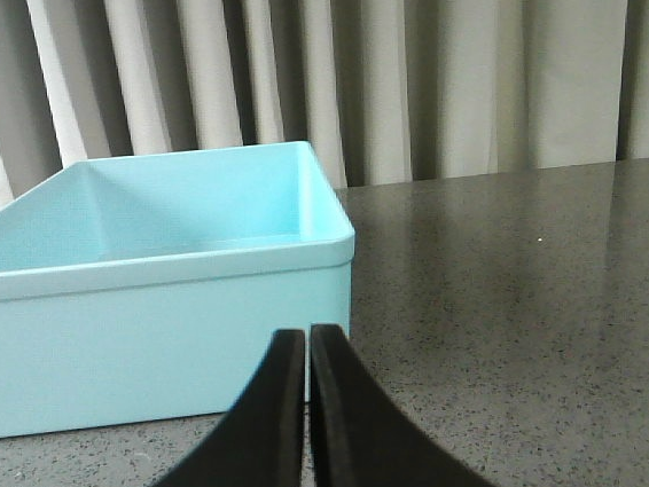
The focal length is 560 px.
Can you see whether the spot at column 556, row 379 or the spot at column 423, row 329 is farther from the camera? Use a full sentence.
In terms of distance to the camera, between the spot at column 556, row 379 and the spot at column 423, row 329 the larger belongs to the spot at column 423, row 329.

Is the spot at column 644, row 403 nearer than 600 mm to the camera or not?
Yes.

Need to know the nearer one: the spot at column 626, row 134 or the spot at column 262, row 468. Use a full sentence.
The spot at column 626, row 134 and the spot at column 262, row 468 differ in depth, and the closer of them is the spot at column 262, row 468.

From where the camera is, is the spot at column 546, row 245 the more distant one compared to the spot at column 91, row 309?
Yes.

